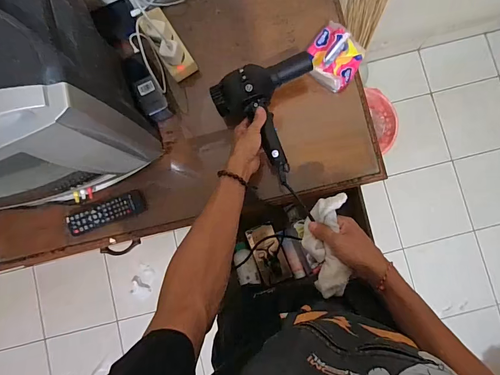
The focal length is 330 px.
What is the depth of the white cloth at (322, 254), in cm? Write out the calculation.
Edges: (322, 198), (327, 299)
Physical size across the view ≈ 16.0 cm
Apparent size = sqrt((327 - 322)^2 + (299 - 198)^2) = 101 px
Distance = focal length * physical size / apparent size = 330 * 16.0 / 101 = 52.3 cm
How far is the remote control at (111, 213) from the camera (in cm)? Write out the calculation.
Edges: (67, 227), (145, 198)
Physical size across the view ≈ 16.9 cm
Apparent size = sqrt((145 - 67)^2 + (227 - 198)^2) = 83 px
Distance = focal length * physical size / apparent size = 330 * 16.9 / 83 = 67.2 cm
